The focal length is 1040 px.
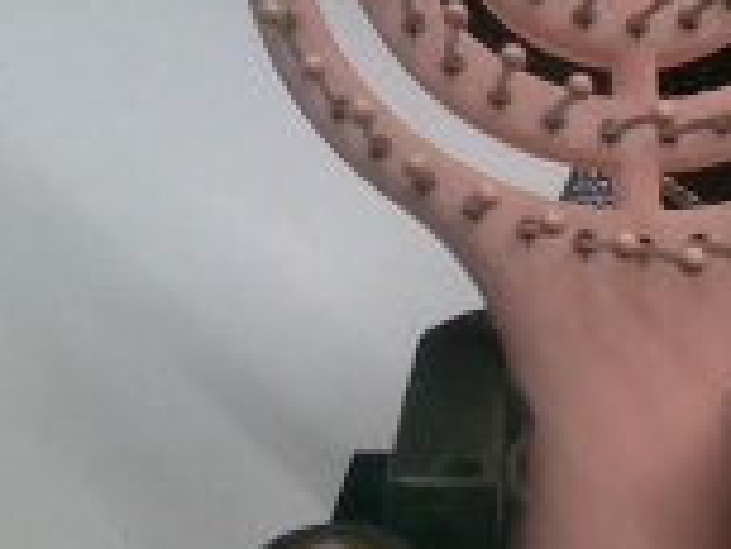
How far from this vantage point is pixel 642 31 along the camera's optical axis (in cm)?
9.2

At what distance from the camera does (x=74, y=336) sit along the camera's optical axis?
27.9 cm

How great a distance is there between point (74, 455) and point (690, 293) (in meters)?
0.184

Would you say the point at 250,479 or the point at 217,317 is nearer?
the point at 250,479

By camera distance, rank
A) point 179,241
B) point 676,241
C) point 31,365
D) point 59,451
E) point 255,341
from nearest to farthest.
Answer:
point 676,241 → point 59,451 → point 31,365 → point 255,341 → point 179,241

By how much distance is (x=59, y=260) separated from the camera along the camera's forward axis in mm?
305

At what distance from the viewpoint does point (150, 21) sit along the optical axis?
0.471 metres

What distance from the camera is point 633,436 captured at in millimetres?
87

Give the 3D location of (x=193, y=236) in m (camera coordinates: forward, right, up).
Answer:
(0.337, -0.052, 0.011)

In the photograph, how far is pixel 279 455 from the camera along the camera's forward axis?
0.861ft

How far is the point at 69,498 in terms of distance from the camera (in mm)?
232

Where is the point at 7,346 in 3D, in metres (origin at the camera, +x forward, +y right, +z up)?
(0.269, -0.086, -0.018)

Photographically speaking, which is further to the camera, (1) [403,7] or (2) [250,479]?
(2) [250,479]

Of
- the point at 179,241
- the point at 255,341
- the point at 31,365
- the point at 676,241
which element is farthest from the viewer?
the point at 179,241

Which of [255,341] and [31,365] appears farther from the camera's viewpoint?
[255,341]

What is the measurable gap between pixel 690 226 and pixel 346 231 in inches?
11.18

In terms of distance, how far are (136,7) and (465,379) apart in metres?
0.421

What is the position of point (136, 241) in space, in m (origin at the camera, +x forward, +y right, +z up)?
(0.326, -0.067, 0.010)

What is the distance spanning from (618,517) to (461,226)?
29 millimetres

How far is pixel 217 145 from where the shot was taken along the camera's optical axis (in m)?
0.395

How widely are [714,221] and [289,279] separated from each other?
0.820 ft

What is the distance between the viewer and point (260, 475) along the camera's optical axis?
0.255 m

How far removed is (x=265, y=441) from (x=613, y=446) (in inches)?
7.33
